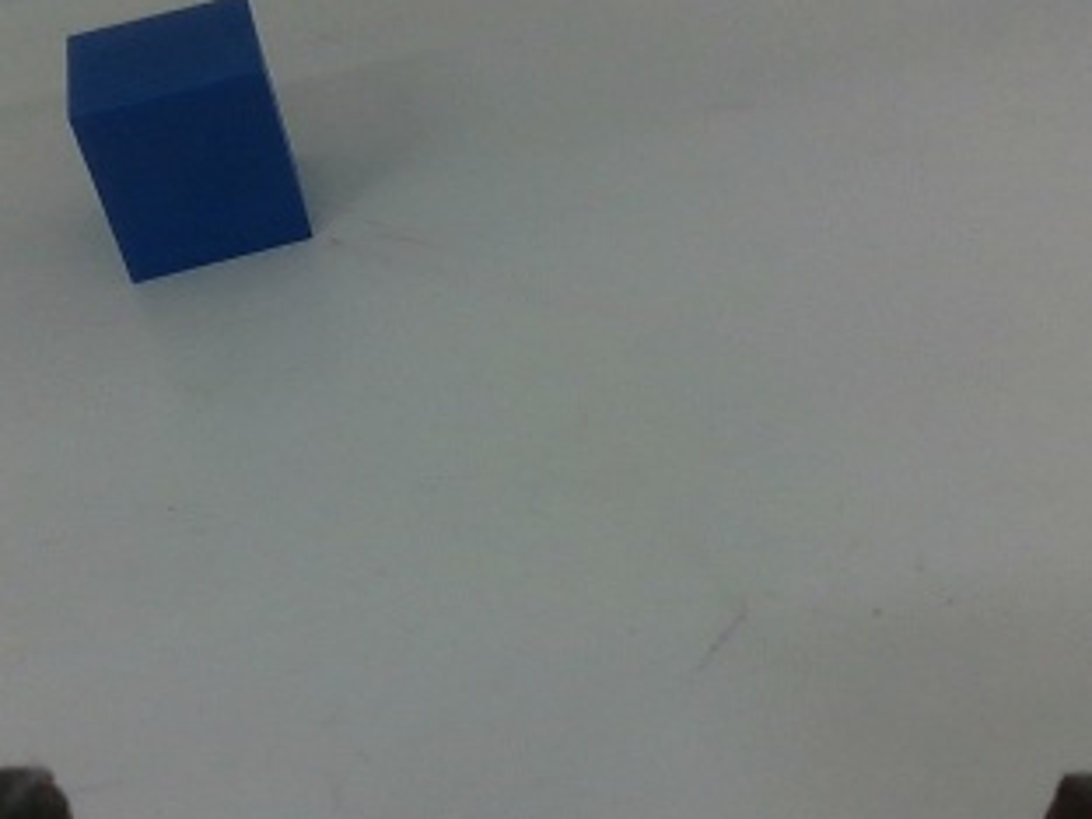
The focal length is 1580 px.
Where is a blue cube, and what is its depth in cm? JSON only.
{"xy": [187, 134], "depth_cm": 41.1}
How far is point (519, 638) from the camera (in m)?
0.306
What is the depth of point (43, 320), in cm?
42.9
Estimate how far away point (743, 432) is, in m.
0.342
